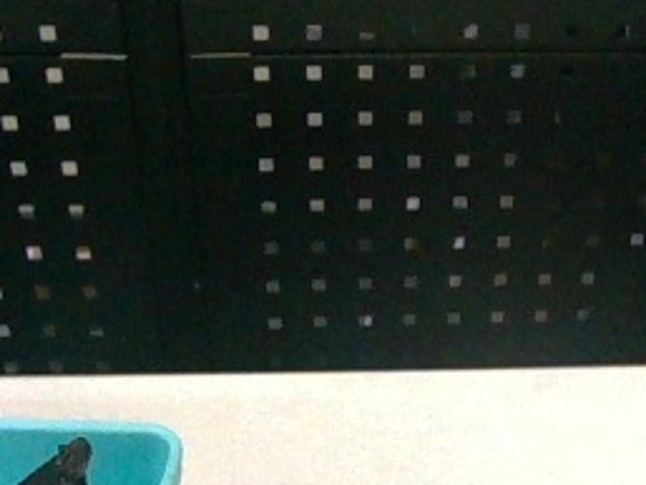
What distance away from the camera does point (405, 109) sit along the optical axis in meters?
0.76

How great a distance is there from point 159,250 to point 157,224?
0.02 m

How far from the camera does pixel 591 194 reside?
2.630ft

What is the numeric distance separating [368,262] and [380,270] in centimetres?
1.3

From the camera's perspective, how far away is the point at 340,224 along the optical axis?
81.2 cm

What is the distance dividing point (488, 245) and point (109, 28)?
33.8 centimetres

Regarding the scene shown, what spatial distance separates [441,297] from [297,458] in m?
0.39

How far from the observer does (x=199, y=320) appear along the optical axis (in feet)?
2.81

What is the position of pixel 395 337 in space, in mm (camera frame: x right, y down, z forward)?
(64, 83, 868)

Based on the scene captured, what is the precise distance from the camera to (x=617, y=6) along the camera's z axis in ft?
2.38

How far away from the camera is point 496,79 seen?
2.465ft

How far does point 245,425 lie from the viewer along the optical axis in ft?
1.66

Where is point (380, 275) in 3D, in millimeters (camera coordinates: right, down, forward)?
(49, 27, 836)

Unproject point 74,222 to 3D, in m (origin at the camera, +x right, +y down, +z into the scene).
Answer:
(-0.193, -0.015, 0.809)

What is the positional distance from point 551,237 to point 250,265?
249 mm

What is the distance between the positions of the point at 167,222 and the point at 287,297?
0.12 m

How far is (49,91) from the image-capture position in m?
0.75

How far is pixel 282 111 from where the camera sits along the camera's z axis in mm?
762
